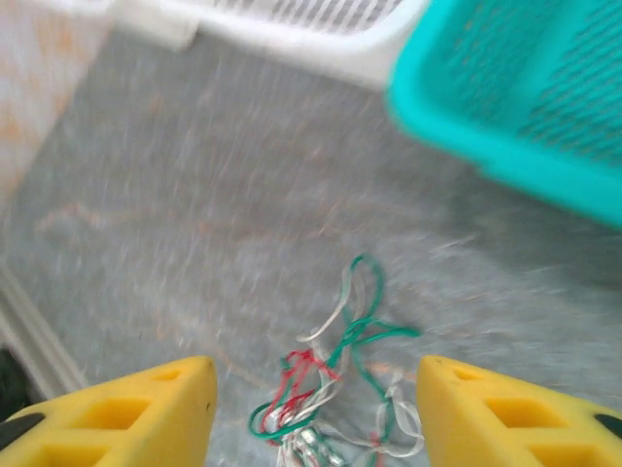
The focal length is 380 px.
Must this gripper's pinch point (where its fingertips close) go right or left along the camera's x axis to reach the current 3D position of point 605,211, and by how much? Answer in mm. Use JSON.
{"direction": "right", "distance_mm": 101}

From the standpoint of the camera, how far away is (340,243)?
11.27 inches

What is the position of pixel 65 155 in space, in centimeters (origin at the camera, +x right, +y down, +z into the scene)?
(-31.8, -9.6, 48.0)

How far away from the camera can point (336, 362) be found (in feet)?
0.864

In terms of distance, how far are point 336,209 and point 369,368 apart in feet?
0.385

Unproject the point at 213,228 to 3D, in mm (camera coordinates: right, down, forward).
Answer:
(-92, -2, 343)

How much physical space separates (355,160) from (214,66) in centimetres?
20.9

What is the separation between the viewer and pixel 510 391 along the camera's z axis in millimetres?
71

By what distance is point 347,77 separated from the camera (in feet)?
1.045

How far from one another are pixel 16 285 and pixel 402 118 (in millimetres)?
500

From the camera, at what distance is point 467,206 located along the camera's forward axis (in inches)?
9.99

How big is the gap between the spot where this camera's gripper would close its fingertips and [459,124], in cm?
12.3

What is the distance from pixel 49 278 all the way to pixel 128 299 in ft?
0.447

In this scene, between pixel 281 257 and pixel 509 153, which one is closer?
pixel 509 153

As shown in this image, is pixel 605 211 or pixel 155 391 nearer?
pixel 155 391

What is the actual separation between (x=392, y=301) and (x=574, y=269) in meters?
0.109

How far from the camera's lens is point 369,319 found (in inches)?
10.29

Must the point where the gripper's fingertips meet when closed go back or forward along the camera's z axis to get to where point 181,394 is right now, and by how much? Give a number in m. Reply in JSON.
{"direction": "back", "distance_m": 0.020}

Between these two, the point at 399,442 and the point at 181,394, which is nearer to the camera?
the point at 181,394

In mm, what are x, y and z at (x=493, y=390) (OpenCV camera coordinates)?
(34, 30, 72)

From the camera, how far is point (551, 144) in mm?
239

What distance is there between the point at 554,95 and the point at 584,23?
0.054 meters

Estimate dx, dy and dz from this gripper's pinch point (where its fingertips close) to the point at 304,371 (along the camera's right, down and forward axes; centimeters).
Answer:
(-0.8, 6.6, 17.8)

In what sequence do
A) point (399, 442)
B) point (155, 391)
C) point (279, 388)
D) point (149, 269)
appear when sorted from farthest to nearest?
point (149, 269) > point (279, 388) > point (399, 442) > point (155, 391)

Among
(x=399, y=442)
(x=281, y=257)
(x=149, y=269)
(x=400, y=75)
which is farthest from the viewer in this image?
(x=149, y=269)

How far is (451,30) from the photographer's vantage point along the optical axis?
0.603 ft

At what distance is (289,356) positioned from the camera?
0.915ft
